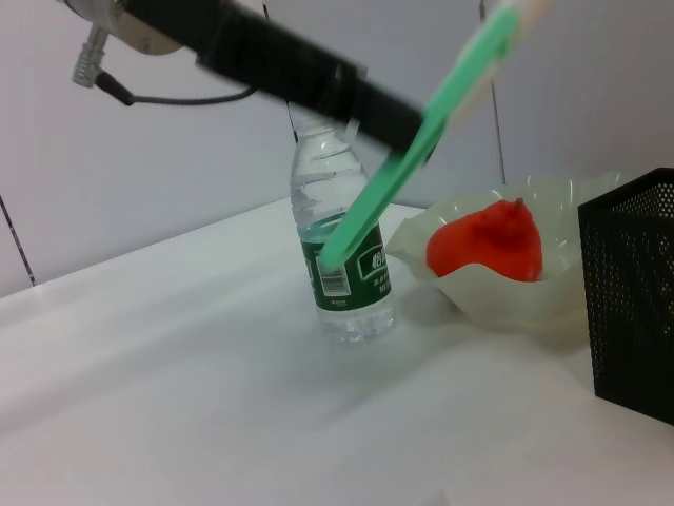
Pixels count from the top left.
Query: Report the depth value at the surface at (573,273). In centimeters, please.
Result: 38.0 centimeters
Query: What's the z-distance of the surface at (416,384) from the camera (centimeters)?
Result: 40.3 centimeters
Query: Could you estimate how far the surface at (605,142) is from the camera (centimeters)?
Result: 53.0 centimeters
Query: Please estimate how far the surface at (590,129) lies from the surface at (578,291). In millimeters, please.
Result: 199 millimeters
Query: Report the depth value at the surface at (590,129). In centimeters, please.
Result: 53.6 centimeters
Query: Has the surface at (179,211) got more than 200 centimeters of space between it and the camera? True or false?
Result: false
